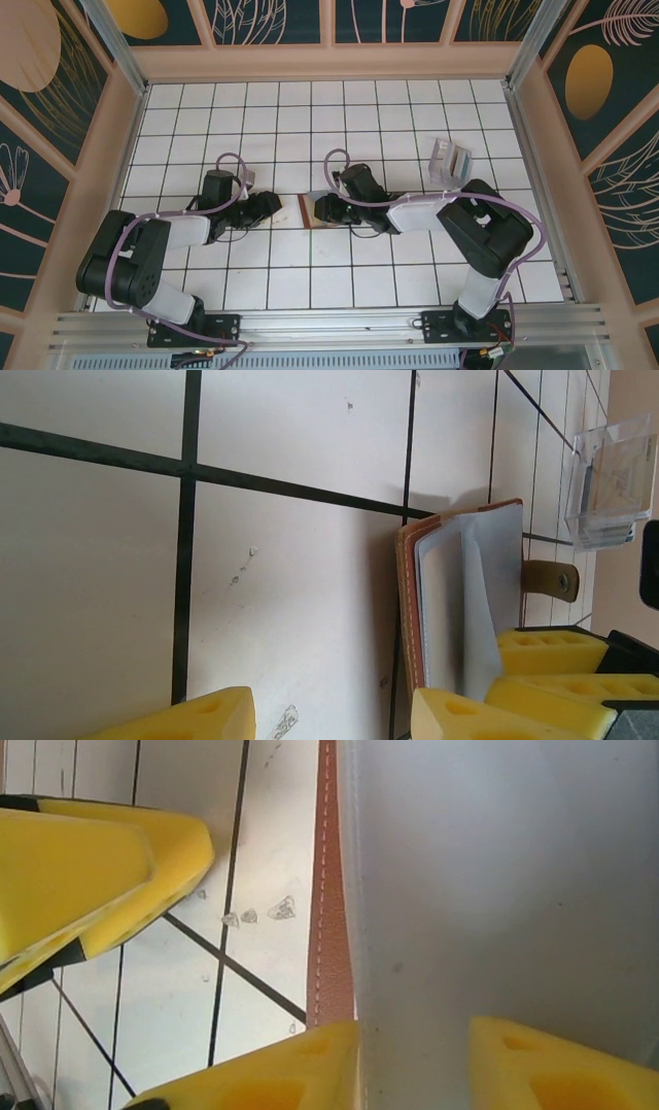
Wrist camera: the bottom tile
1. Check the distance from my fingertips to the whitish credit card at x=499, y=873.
About 34 millimeters.
